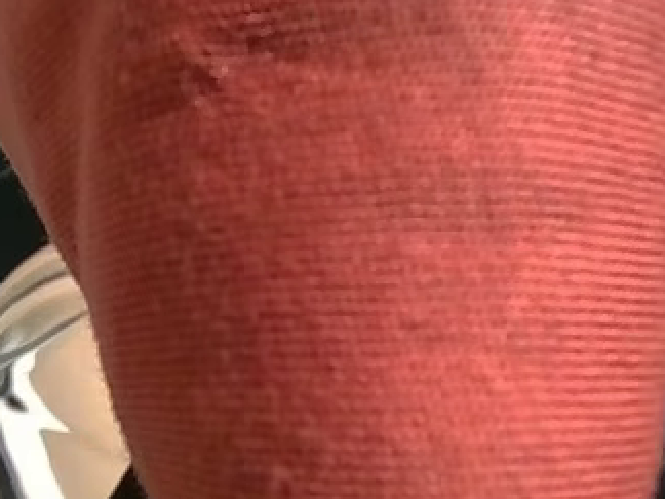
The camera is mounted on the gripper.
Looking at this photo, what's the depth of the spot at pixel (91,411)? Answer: roughly 41.3 cm
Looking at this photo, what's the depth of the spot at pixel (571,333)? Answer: roughly 6.1 cm
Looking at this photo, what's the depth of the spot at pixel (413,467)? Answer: roughly 5.6 cm
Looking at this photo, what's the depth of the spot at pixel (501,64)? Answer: roughly 5.9 cm
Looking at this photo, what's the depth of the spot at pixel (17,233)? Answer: roughly 42.7 cm
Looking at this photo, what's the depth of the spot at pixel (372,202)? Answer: roughly 5.7 cm
